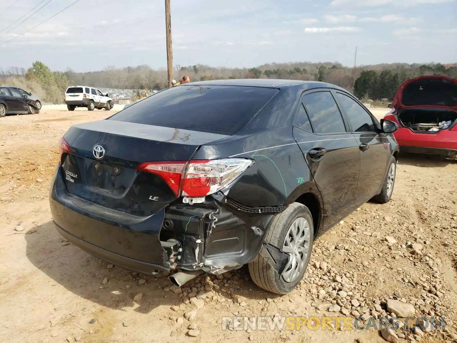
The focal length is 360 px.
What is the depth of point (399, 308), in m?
2.691
